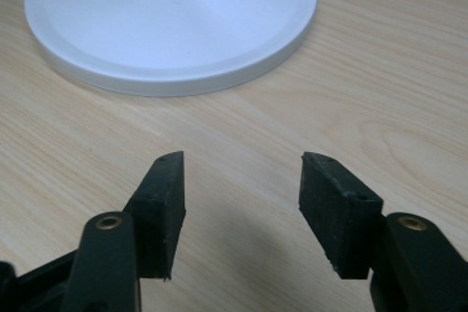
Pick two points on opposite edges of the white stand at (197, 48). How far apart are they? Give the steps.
Real size ~ 15.7 cm
Edges: (43, 48), (297, 48)
Size in pixels = 297 - 43 = 254 px
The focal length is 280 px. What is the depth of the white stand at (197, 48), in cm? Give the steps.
Distance from the camera = focal length * real size / size in pixels = 280 * 15.7 / 254 = 17.3 cm
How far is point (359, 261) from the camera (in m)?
0.071
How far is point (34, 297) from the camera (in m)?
0.060
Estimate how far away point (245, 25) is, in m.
0.185
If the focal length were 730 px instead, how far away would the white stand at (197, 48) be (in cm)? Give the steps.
Distance from the camera = focal length * real size / size in pixels = 730 * 15.7 / 254 = 45.1 cm
